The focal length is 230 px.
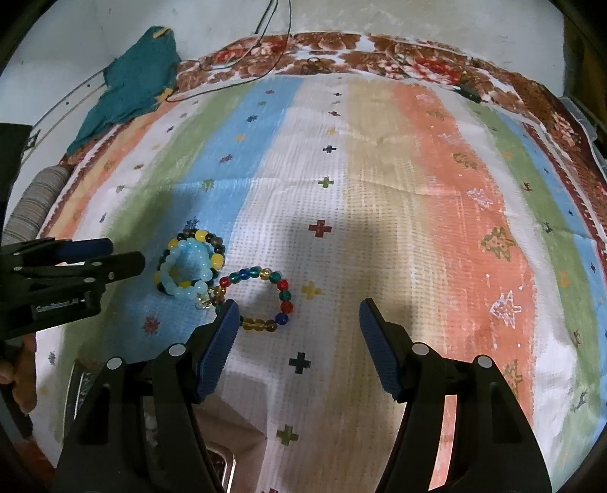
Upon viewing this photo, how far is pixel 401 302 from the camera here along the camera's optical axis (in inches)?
6.52

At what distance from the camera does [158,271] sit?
0.202 meters

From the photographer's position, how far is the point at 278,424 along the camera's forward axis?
0.415 feet

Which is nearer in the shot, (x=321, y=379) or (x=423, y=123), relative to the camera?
(x=321, y=379)

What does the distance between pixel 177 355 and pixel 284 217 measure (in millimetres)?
167

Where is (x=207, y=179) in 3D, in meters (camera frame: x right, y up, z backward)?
(-0.121, 0.086, -0.269)

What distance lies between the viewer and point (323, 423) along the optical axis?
12.4 centimetres

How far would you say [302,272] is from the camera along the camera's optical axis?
18.8 cm

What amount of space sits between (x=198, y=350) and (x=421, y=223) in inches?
8.08

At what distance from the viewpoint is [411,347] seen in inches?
2.76

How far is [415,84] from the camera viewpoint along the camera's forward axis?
15.90 inches

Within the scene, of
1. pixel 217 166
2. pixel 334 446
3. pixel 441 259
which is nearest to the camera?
pixel 334 446

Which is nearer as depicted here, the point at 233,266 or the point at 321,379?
the point at 321,379

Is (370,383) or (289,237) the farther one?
(289,237)

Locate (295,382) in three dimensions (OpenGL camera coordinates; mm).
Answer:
(-5, -93, -143)

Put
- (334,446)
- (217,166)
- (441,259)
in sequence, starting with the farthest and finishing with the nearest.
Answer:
(217,166) > (441,259) > (334,446)

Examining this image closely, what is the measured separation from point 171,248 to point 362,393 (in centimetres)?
22.0

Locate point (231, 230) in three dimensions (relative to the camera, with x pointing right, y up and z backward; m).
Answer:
(-0.069, 0.016, -0.218)

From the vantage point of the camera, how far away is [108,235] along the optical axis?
0.777 ft

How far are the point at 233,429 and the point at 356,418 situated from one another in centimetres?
8.8

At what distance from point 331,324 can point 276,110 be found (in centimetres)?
35.5

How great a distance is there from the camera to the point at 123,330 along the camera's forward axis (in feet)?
0.555

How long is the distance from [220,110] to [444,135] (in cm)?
40.6
